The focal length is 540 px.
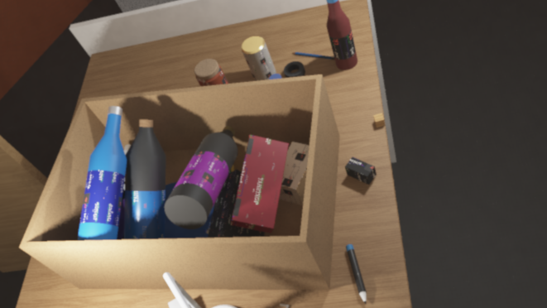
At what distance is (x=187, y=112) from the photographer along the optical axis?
130.9 cm

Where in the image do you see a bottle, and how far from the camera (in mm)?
(340, 33), 1357 mm

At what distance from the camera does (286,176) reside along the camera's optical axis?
3.964 ft

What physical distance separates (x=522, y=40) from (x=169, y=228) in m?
1.98

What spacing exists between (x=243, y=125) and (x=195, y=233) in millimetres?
286

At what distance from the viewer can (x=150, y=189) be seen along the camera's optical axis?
118.1cm

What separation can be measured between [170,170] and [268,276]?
0.47m

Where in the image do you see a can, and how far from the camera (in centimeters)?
(258,58), 143.6 centimeters

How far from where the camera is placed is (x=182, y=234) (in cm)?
127.9

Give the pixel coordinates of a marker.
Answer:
(357, 271)

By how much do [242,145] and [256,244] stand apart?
467 mm

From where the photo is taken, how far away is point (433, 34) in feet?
8.77

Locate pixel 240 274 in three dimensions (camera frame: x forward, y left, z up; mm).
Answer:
(1090, 68, -244)

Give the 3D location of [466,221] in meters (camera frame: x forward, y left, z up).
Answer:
(2.045, -0.741, -0.260)

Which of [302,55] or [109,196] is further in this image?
[302,55]

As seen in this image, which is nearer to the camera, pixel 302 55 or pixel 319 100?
pixel 319 100

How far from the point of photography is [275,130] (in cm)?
132.5

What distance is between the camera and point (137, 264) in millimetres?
1110

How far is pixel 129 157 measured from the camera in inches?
46.62
